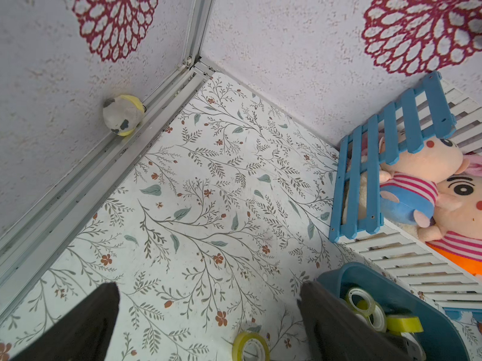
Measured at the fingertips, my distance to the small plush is 33.2 cm.
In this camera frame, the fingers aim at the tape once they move down.
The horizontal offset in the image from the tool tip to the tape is 3.1 cm to the right.
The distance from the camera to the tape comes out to 27.3 cm.
